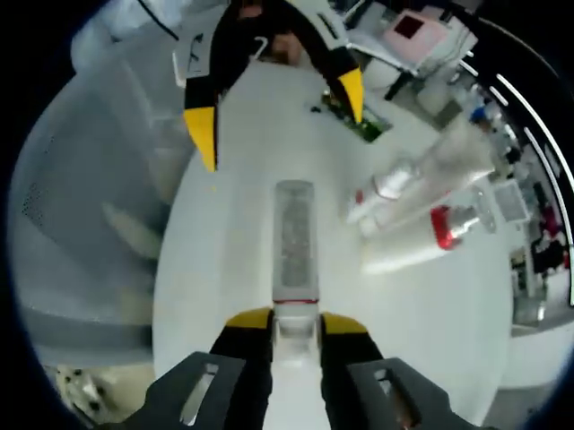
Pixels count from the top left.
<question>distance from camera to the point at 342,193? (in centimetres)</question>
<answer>26.2</answer>
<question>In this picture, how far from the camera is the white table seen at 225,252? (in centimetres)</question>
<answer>19.2</answer>
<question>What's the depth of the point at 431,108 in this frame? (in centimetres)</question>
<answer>215.5</answer>
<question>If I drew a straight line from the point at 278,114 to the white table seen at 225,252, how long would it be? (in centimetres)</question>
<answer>24.7</answer>
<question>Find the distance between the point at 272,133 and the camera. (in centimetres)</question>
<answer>27.0</answer>
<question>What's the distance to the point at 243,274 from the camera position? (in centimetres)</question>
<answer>18.9</answer>
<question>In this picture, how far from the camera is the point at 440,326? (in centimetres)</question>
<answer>23.2</answer>
